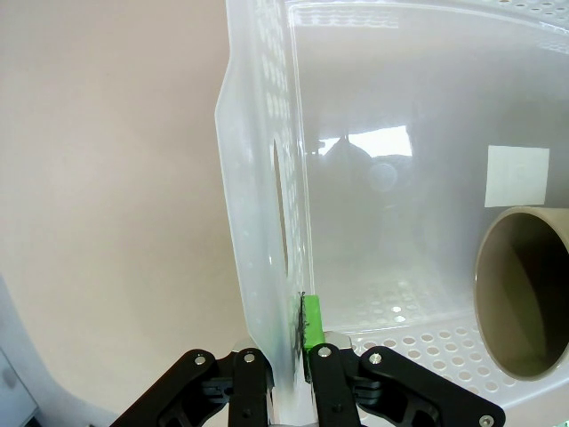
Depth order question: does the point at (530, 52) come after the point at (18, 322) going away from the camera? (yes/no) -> no
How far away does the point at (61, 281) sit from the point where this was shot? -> about 271 millimeters
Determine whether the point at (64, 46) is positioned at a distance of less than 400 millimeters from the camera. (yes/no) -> yes
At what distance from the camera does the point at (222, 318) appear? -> about 241 millimeters
